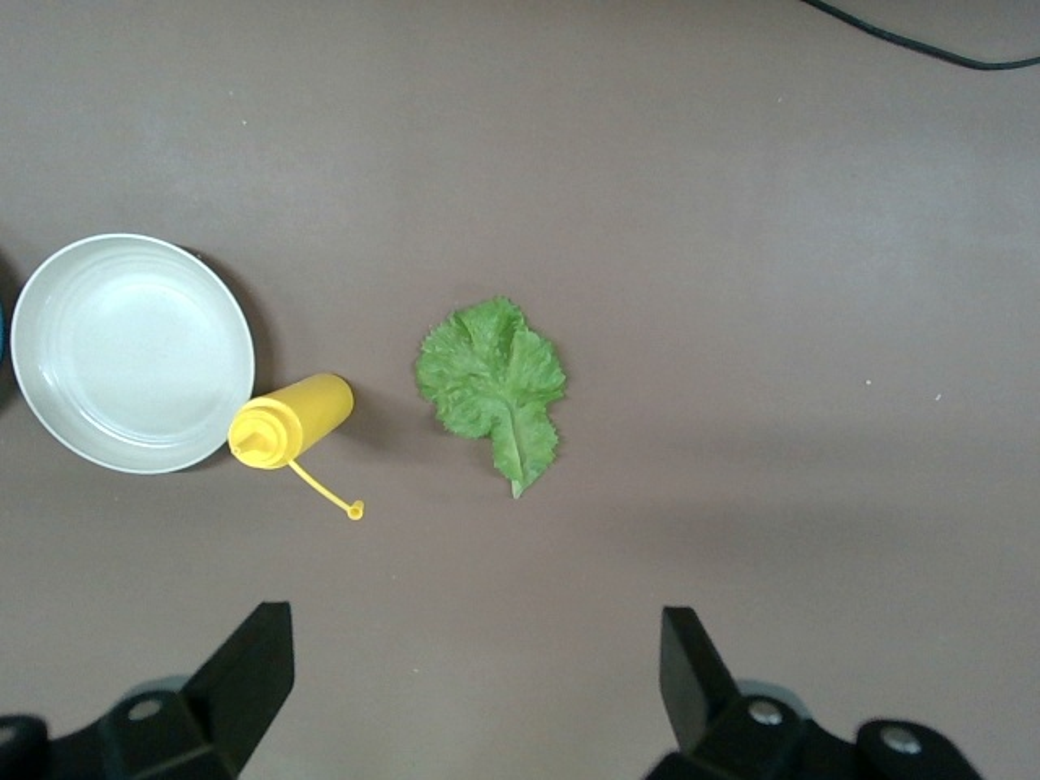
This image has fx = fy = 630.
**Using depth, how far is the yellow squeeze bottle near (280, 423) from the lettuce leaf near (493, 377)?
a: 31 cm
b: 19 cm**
b

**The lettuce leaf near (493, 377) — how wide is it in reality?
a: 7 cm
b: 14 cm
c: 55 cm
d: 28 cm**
b

